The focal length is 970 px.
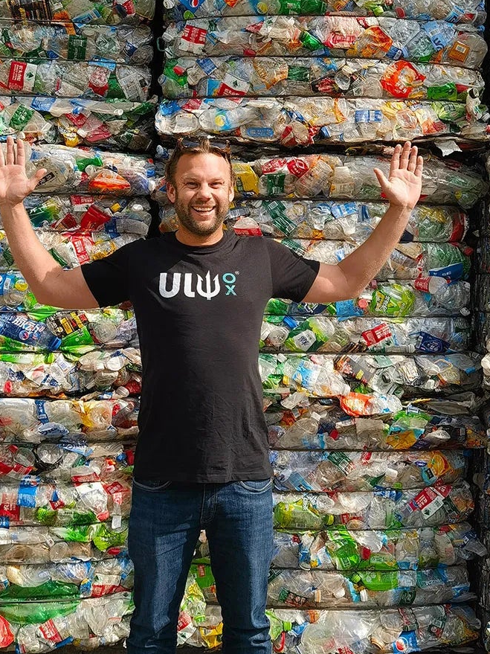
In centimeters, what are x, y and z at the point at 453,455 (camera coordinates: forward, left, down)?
(357, -75, 46)

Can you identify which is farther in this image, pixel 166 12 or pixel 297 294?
pixel 166 12

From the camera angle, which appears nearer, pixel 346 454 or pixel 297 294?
pixel 297 294

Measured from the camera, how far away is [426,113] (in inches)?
132

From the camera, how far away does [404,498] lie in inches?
138

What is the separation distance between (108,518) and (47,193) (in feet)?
3.81

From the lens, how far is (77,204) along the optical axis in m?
3.32

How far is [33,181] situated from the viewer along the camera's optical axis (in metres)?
2.78

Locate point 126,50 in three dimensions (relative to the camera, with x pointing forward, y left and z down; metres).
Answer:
(3.38, 0.42, -0.99)

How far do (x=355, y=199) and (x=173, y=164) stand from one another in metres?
0.88

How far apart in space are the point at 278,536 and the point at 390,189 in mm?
1343

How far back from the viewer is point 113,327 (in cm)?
338

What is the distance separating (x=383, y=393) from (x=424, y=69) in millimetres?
1135

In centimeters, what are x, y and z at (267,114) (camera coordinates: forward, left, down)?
(329, -8, -73)

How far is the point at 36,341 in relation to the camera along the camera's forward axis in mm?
3313

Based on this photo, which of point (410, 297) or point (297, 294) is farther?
point (410, 297)

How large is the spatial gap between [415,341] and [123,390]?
1047 mm

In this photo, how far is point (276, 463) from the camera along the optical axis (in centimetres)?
347

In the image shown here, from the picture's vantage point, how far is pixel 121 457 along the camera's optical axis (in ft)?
11.4

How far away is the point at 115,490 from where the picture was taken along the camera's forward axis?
345cm

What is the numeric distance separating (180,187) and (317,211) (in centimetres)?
78
